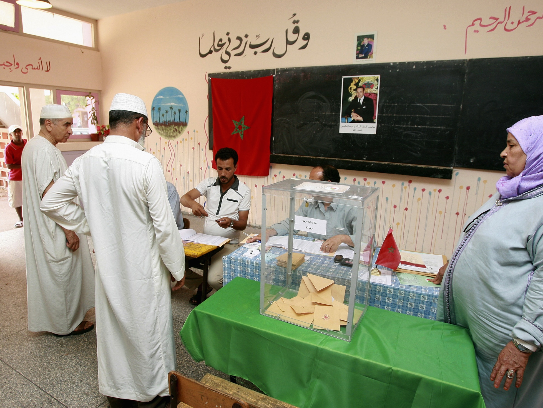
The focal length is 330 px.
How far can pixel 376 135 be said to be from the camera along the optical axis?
379cm

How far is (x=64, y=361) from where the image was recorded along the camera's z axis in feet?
6.93

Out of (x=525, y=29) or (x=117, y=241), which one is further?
(x=525, y=29)

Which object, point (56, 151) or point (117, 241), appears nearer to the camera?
point (117, 241)

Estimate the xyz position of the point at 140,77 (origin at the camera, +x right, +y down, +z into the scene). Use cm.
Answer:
(-223, -214, 557)

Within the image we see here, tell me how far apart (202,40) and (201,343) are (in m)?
4.54

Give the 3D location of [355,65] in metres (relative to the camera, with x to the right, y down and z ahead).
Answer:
(0.95, -1.57, 3.78)

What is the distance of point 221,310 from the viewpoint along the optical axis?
148cm

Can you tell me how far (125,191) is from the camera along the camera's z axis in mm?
1446

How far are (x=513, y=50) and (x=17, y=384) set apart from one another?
184 inches

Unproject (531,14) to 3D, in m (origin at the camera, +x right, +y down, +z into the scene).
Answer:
(2.35, -1.71, 3.04)

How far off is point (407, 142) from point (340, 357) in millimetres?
3002

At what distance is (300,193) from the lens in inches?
52.0

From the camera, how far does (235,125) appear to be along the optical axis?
185 inches

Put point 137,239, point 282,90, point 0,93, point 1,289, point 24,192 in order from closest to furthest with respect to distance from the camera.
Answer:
point 137,239 < point 24,192 < point 1,289 < point 282,90 < point 0,93

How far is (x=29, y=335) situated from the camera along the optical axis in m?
2.38

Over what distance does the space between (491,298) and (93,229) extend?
1.70 metres

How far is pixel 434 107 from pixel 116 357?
140 inches

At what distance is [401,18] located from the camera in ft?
11.5

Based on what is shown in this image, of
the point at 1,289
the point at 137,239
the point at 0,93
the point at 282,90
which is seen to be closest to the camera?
the point at 137,239

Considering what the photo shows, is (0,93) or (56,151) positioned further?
(0,93)

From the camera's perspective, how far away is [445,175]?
352cm

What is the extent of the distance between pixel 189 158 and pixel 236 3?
232 cm
